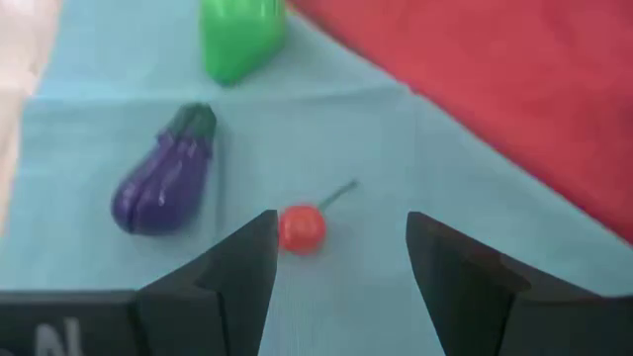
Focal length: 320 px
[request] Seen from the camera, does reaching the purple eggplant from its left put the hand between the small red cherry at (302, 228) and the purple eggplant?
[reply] no
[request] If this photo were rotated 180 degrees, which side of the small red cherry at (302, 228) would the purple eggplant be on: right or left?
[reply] right
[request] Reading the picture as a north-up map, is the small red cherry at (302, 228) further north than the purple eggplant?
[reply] no
